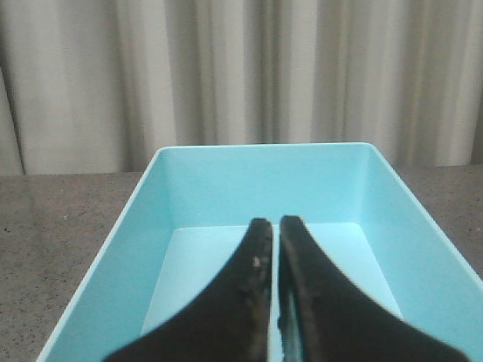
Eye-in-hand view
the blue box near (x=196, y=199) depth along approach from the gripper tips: 0.34m
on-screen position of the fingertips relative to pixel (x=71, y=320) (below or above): above
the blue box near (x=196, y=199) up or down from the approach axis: down
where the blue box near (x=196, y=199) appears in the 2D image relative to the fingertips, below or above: above
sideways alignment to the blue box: left by 0.08m
